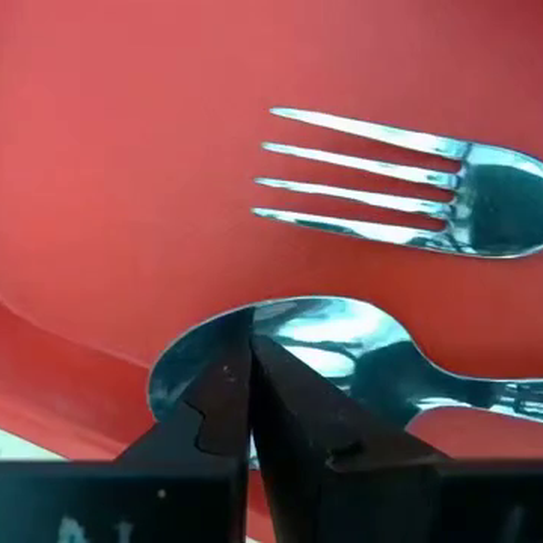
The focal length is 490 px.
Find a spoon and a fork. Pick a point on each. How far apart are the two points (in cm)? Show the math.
Spoon: at (343, 337), depth ≈ 12.3 cm
Fork: at (518, 210), depth ≈ 11.8 cm
Offset in the image plane ≈ 5.2 cm
Depth offset = 12.3 − 11.8 = 0.5 cm
Straight-line distance = √(offset in the image plane² + depth offset²) = √(5.2² + 0.5²) = 5.2 cm
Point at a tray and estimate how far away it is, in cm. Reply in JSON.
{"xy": [41, 128], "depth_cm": 14.3}
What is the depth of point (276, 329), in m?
0.12
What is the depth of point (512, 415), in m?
0.12
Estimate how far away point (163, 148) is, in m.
0.13
